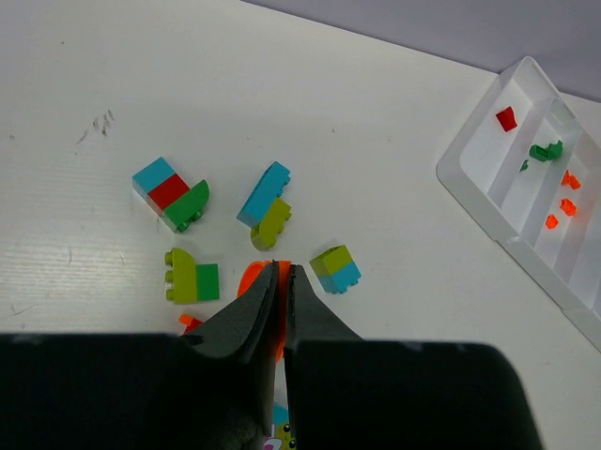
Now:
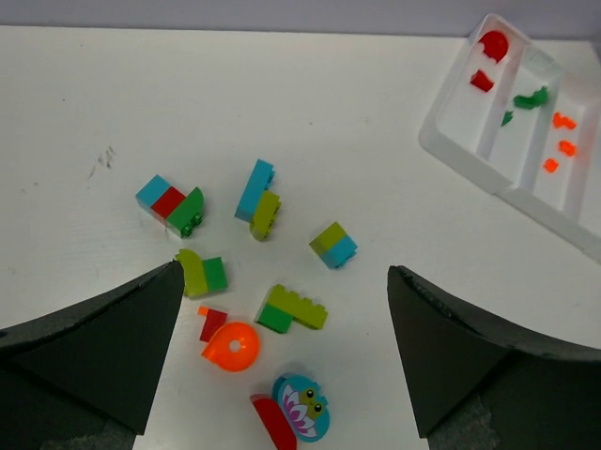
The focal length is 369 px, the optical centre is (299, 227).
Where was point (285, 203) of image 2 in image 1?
[294, 214]
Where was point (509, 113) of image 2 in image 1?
[526, 162]
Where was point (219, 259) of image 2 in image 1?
[215, 266]
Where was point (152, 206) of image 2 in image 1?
[149, 192]
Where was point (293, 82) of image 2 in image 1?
[323, 82]
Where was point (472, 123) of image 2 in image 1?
[489, 164]
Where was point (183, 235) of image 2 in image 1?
[178, 230]
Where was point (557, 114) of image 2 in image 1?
[567, 172]
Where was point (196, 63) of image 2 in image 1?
[224, 35]
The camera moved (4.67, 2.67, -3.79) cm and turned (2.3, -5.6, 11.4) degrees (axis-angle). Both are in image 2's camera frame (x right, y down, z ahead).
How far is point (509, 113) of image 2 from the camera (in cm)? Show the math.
Same point in image 1: (526, 162)
Lens distortion: small
With the camera's turn undone = (526, 162) rotated by (-2.3, 5.6, -11.4) degrees = (559, 124)
Parallax in x = 559 - 509 = 50 px
Pixels from centre = 559 - 299 = 260 px
Depth = (focal length × move right - pixels from centre × move ahead) / parallax = (369 × 4.67 - 260 × (-3.79)) / 50 = (1723.23 - (-985.4)) / 50 = 2708.63 / 50 = 54.2 cm
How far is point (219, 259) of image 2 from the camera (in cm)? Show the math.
Same point in image 1: (215, 266)
Lens distortion: small
With the camera's turn undone = (215, 266) rotated by (-2.3, 5.6, -11.4) degrees = (262, 292)
Parallax in x = 262 - 219 = 43 px
Pixels from centre = 262 - 299 = -37 px
Depth = (focal length × move right - pixels from centre × move ahead) / parallax = (369 × 4.67 - (-37) × (-3.79)) / 43 = (1723.23 - 140.23) / 43 = 1583 / 43 = 36.8 cm
